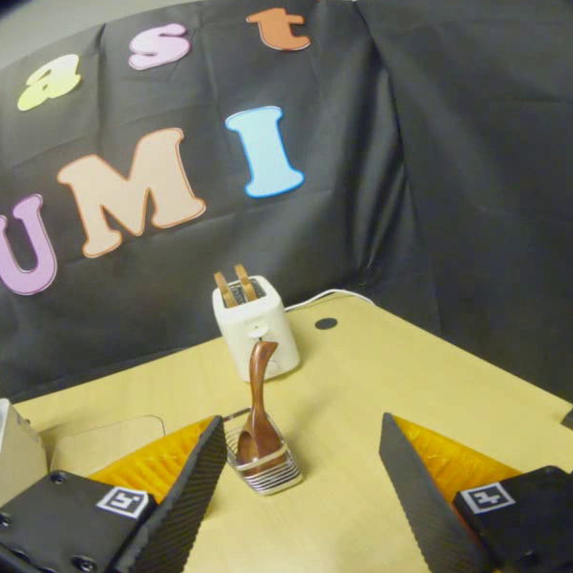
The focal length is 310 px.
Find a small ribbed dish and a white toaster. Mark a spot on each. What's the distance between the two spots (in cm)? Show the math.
Small ribbed dish: at (269, 473), depth ~ 31.5 cm
White toaster: at (255, 324), depth ~ 52.9 cm
Gap in the image plane ~ 19.2 cm
Depth gap = 52.9 - 31.5 = 21.4 cm
Total distance = sqrt(gap in the image plane**2 + depth gap**2) = sqrt(19.2**2 + 21.4**2) = 28.8 cm
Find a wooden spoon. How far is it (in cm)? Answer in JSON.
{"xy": [259, 396], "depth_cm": 35.5}
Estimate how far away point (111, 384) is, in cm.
65.5
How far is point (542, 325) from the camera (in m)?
0.657
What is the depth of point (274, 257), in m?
0.853
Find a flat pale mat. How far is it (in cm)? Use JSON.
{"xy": [108, 439], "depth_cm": 45.5}
